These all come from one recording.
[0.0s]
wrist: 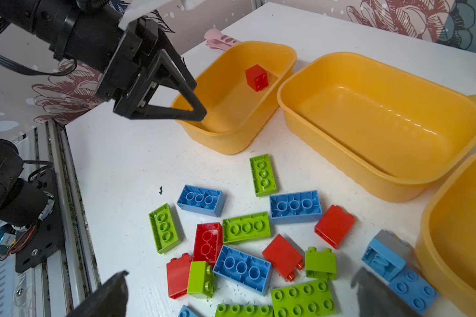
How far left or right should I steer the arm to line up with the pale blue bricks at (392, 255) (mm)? 144 millimeters to the right
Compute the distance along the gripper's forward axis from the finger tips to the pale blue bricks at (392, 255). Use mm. 91 millimeters
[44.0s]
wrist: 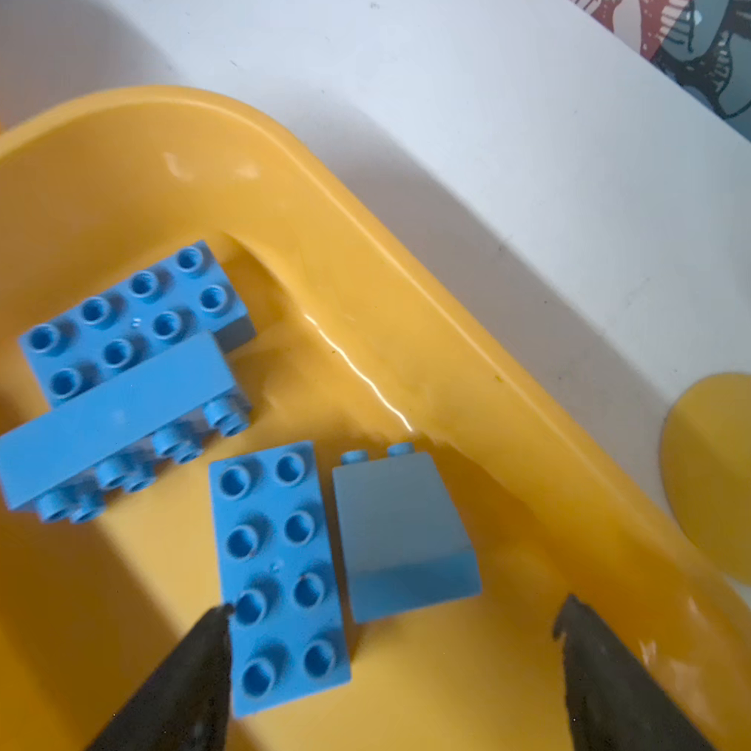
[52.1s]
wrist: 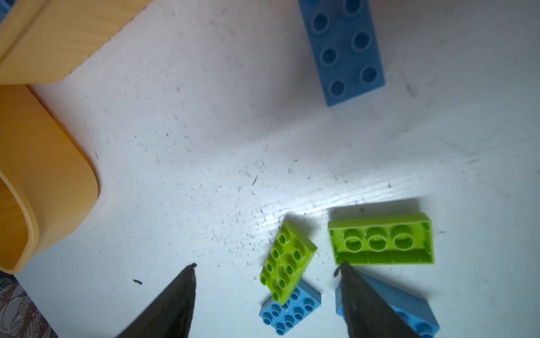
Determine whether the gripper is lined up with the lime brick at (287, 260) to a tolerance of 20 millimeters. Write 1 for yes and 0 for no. 0
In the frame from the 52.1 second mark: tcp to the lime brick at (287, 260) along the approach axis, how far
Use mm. 45 millimeters
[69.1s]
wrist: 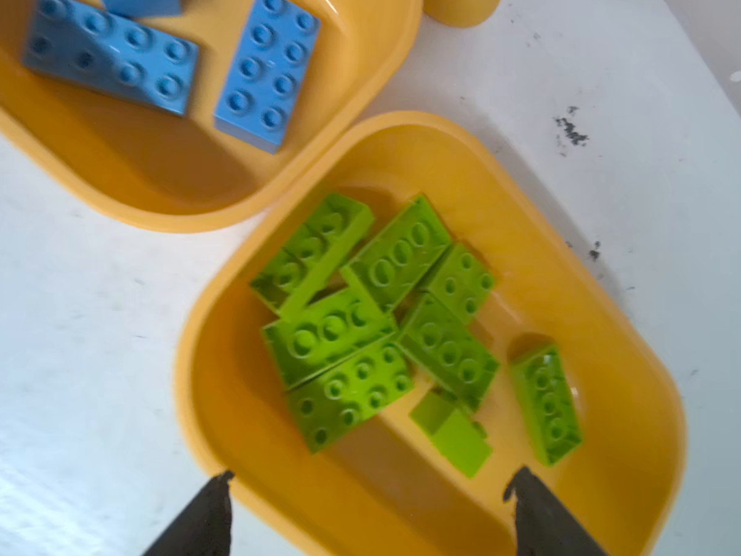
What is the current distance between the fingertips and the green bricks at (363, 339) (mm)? 123 millimeters
